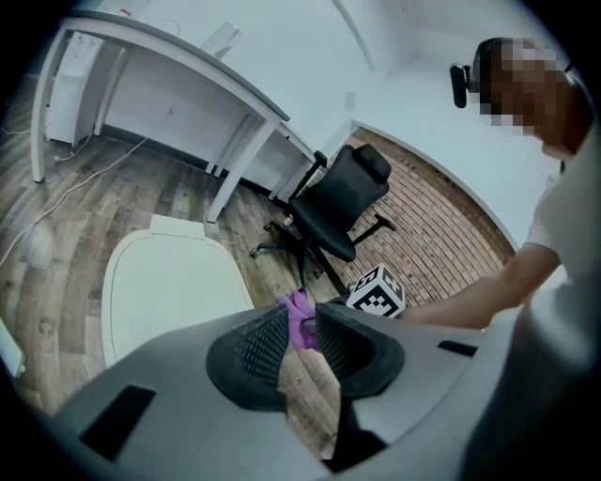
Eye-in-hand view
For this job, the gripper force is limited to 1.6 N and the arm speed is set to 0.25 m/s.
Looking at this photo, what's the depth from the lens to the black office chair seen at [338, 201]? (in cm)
The depth is 107.9 cm.
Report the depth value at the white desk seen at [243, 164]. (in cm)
Somewhere near 66.2 cm.
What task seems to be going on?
A gripper seems to be picking up or holding a piece of soft purple material.
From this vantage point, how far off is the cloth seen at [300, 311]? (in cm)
It's 27.6 cm away.
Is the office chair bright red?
No, it's black.
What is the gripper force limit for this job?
The gripper force is limited to 1.6 N.
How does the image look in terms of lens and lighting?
The room is brightly lit, and the wide-angle view is curved with dark corners.
